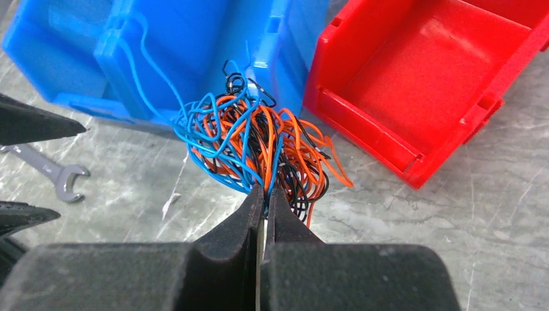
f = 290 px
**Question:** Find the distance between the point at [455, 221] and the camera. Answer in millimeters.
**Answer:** 224 millimeters

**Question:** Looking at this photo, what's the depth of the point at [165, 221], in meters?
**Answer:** 0.315 meters

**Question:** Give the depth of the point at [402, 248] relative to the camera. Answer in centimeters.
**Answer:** 3.3 centimeters

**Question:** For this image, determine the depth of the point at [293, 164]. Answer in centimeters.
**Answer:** 16.0 centimeters

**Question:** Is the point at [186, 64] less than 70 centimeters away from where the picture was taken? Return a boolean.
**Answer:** true

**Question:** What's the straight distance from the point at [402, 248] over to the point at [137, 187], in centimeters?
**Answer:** 35.3 centimeters

